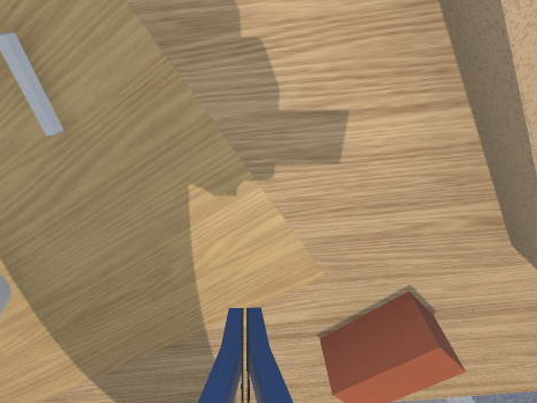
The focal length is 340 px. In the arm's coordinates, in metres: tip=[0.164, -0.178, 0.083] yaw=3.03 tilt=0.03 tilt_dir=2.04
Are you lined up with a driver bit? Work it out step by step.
Driver bit: at (28, 82)
Where the gripper would land: (242, 208)
Error right in the image: about -0.088 m
Error up in the image: about 0.068 m
Image right, in the arm's axes = (cos(yaw), sin(yaw)) = (cos(3.03), sin(3.03)) = (-0.994, 0.111)
Image up, in the arm's axes = (-sin(yaw), cos(yaw)) = (-0.111, -0.994)
Move = error right * image right + error up * image up = -0.088 * (-0.994, 0.111) + 0.068 * (-0.111, -0.994) = (0.080, -0.077) m
Goal = tip + move = (0.164, -0.178) + (0.080, -0.077) = (0.244, -0.255) m
Distance to move = sqrt(0.080^2 + (-0.077)^2) = 0.111 m
Lined up (within 0.02 m)? 0.111 >= 0.02, so no
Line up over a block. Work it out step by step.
Block: at (388, 354)
Where the gripper would land: (242, 208)
Error right in the image: about 0.092 m
Error up in the image: about -0.091 m
Image right, in the arm's axes = (cos(yaw), sin(yaw)) = (cos(3.03), sin(3.03)) = (-0.994, 0.111)
Image up, in the arm's axes = (-sin(yaw), cos(yaw)) = (-0.111, -0.994)
Move = error right * image right + error up * image up = 0.092 * (-0.994, 0.111) + (-0.091) * (-0.111, -0.994) = (-0.081, 0.101) m
Goal = tip + move = (0.164, -0.178) + (-0.081, 0.101) = (0.083, -0.077) m
Distance to move = sqrt((-0.081)^2 + 0.101^2) = 0.129 m
Lined up before the move (within 0.02 m)? 0.129 >= 0.02, so no
